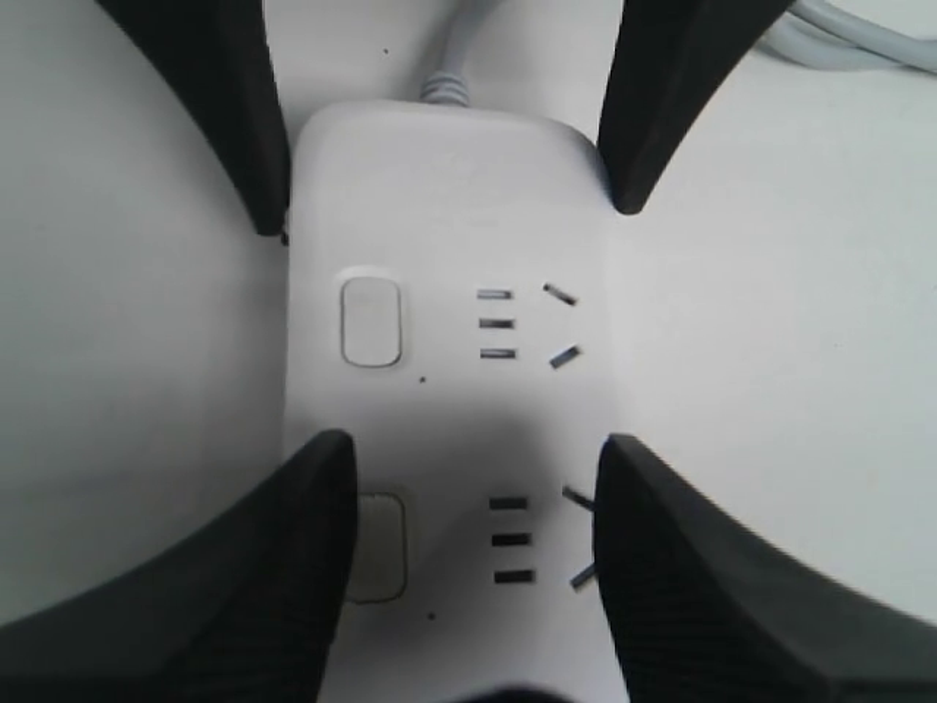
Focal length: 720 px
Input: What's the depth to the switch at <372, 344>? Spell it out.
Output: Fourteen centimetres
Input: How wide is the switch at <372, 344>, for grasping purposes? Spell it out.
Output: One centimetre
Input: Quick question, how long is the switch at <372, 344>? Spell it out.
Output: Two centimetres
